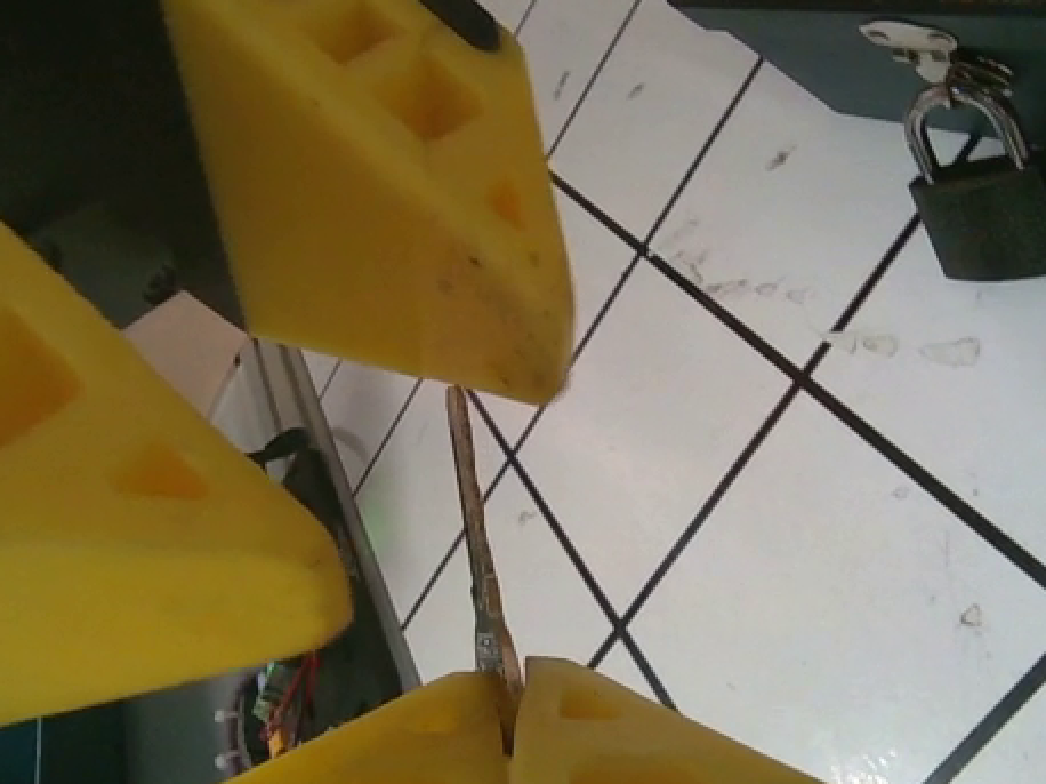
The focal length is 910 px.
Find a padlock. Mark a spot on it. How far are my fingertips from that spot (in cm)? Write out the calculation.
Where the fingertips would meet: pixel (503, 717), depth ~ 9.3 cm
Padlock: pixel (999, 220), depth ~ 20.5 cm
Forward = object depth - fingertip depth = 20.5 - 9.3 = 11.2 cm
Right of the fingertips ~ 11.6 cm
Down from the fingertips ~ -7.2 cm
Total distance = sqrt(forward**2 + right**2 + down**2) = sqrt(11.2**2 + 11.6**2 + (-7.2)**2) = 17.7 cm
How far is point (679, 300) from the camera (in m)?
0.319
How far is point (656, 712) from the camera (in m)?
0.078
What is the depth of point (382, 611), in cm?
42.2
